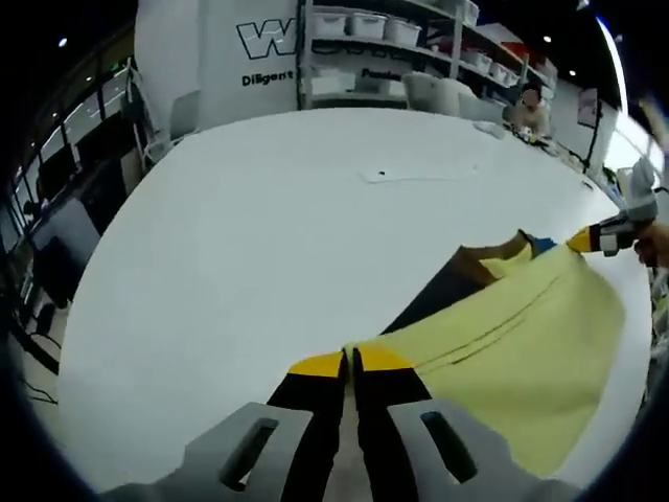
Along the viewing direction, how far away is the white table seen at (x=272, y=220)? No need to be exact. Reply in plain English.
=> Maybe 224 mm.
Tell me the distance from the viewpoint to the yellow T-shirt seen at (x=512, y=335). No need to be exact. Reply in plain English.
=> I'd say 118 mm.
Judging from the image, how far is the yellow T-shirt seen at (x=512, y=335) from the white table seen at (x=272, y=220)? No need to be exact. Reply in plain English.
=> It's about 244 mm.
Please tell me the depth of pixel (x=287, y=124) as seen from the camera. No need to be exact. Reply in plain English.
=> It's about 525 mm away.
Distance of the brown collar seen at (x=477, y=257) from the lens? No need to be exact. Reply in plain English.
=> Somewhere near 178 mm.
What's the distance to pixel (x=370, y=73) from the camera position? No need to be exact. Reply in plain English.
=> Estimated at 1907 mm.
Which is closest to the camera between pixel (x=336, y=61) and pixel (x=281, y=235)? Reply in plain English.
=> The closer one is pixel (x=281, y=235).
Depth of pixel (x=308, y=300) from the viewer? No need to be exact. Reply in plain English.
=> Depth: 158 mm.
